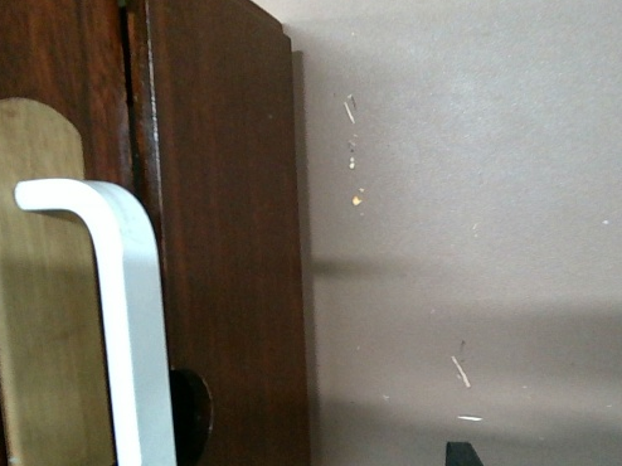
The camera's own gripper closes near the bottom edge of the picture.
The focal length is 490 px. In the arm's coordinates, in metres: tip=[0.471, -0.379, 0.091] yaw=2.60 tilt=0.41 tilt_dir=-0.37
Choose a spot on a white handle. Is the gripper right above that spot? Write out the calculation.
White handle: at (112, 214)
Going straight down, the gripper lands at: (389, 359)
Gap right in the image ≈ -0.024 m
Gap up in the image ≈ 0.083 m
Image right, in the arm's axes = (cos(yaw), sin(yaw)) = (cos(2.60), sin(2.60)) = (-0.857, 0.516)
Image up, in the arm's axes = (-sin(yaw), cos(yaw)) = (-0.516, -0.857)
Move = gap right × image right + gap up × image up = -0.024 × (-0.857, 0.516) + 0.083 × (-0.516, -0.857) = (-0.022, -0.084) m
Goal = tip + move = (0.471, -0.379) + (-0.022, -0.084) = (0.449, -0.463) m
Length of the move = √((-0.022)² + (-0.084)²) = 0.087 m
Lined up (within 0.02 m)? 0.087 ≥ 0.02, so no
